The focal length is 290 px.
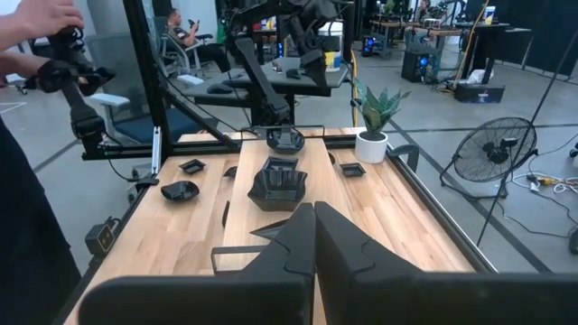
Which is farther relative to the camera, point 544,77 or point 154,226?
point 544,77

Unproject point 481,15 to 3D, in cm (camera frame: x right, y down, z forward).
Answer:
(242.2, -185.5, 359.6)

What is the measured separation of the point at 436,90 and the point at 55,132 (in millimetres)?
5147

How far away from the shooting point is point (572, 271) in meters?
1.586

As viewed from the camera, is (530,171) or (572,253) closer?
(572,253)

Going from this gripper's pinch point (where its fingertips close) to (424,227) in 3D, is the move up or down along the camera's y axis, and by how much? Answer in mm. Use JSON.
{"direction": "down", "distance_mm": 121}

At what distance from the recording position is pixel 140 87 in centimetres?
197.1

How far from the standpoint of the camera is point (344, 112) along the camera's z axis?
346.3 cm

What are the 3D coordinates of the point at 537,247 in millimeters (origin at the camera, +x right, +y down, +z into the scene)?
(1504, 496, 1735)

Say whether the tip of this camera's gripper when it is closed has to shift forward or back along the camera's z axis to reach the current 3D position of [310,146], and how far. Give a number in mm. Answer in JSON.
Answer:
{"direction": "forward", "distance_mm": 570}

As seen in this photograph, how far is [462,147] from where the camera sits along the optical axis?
2.087m

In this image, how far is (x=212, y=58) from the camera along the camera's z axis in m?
4.656

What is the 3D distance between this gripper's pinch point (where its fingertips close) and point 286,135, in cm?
57.6

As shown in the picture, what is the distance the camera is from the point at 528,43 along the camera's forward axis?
4.895 meters

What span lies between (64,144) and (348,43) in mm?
3022

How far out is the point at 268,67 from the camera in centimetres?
141.6

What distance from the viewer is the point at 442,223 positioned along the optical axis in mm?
656

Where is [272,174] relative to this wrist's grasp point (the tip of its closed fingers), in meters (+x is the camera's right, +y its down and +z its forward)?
(-0.036, -0.002, 0.396)

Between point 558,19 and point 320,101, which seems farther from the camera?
point 558,19

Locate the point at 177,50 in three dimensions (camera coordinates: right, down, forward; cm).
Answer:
(-172.3, -181.0, 458.3)

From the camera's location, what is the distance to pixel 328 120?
10.642 ft

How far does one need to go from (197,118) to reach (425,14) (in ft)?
18.704

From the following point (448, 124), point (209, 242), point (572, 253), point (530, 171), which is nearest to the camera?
point (209, 242)

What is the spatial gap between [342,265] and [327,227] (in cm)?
1.6

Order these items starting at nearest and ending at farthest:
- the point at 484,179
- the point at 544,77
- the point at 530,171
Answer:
the point at 484,179 → the point at 530,171 → the point at 544,77

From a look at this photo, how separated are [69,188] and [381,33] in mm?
5990

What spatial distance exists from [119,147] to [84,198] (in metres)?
1.539
